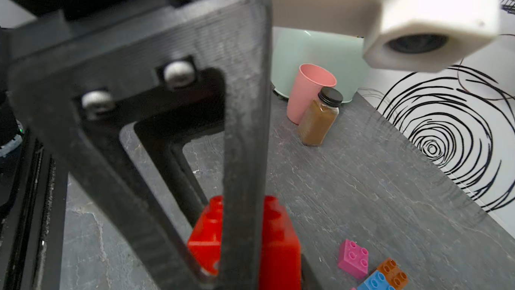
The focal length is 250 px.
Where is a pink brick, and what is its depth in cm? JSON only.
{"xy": [353, 255], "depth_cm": 32.7}
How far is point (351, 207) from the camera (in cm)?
41.5
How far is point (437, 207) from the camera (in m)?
0.468
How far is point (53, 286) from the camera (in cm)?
24.4
